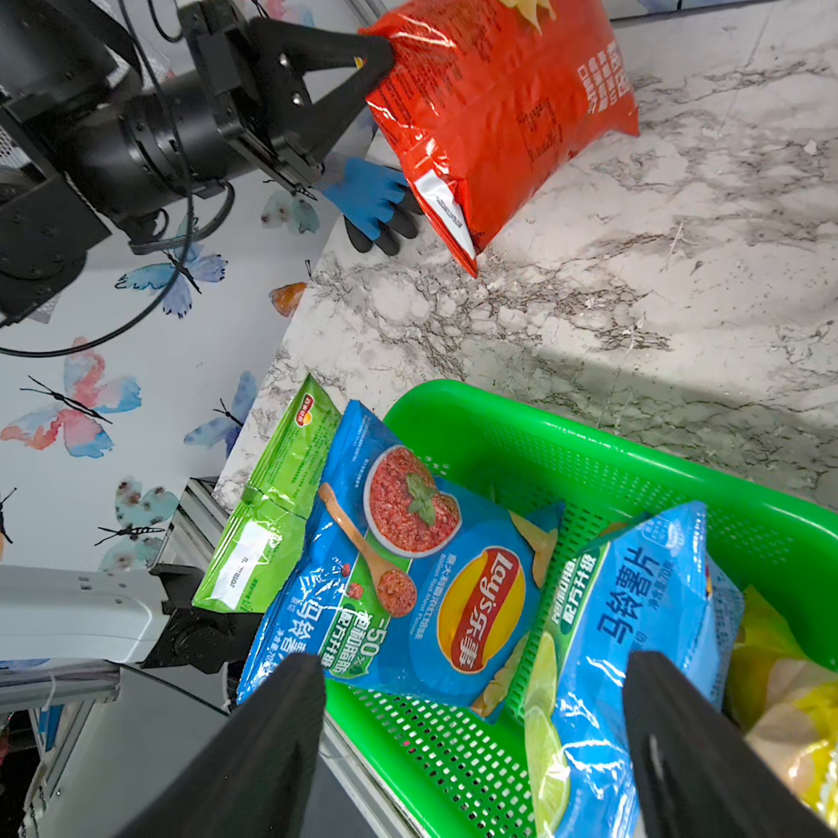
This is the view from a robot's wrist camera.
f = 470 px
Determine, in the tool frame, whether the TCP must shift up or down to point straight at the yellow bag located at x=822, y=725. down
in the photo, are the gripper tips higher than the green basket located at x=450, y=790 yes
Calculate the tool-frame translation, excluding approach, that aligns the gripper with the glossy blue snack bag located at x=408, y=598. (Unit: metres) left 0.033 metres / down 0.131 metres
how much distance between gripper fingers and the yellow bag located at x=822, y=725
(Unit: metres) roughly 0.128 metres
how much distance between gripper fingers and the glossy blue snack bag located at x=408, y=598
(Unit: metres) roughly 0.199 metres
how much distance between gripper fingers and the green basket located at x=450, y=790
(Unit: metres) roughly 0.308 metres
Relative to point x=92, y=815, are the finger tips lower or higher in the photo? higher
